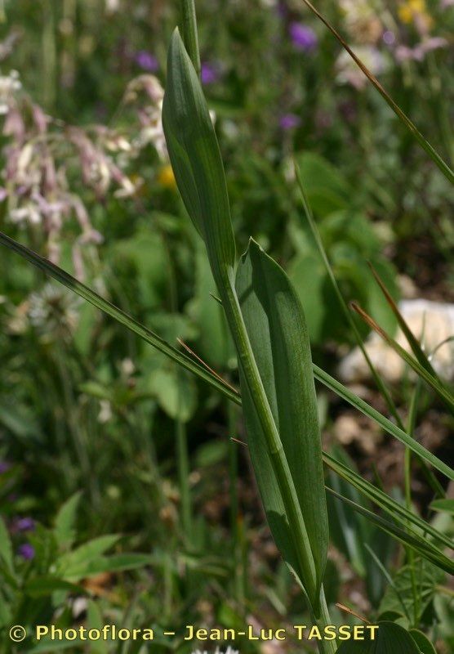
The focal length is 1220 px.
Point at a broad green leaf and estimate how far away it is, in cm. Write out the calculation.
Location: (285, 402)
Edges: (251, 240), (319, 581)
Apparent span = sqrt((319 - 251)^2 + (581 - 240)^2) = 348 px
True span ≈ 8.2 cm
Distance from the camera = focal length * true span / apparent span = 1220 * 8.2 / 348 = 28.7 cm
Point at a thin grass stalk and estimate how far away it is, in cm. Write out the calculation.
Location: (344, 304)
Edges: (295, 162), (402, 429)
Apparent span = sqrt((402 - 295)^2 + (429 - 162)^2) = 288 px
True span ≈ 7.9 cm
Distance from the camera = focal length * true span / apparent span = 1220 * 7.9 / 288 = 33.5 cm
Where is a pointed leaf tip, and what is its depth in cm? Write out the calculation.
Location: (197, 159)
Edges: (175, 31), (224, 276)
Apparent span = sqrt((224 - 175)^2 + (276 - 31)^2) = 250 px
True span ≈ 5.3 cm
Distance from the camera = focal length * true span / apparent span = 1220 * 5.3 / 250 = 25.9 cm
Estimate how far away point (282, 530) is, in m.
0.288
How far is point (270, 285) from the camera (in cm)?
28.7
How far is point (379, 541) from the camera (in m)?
0.404
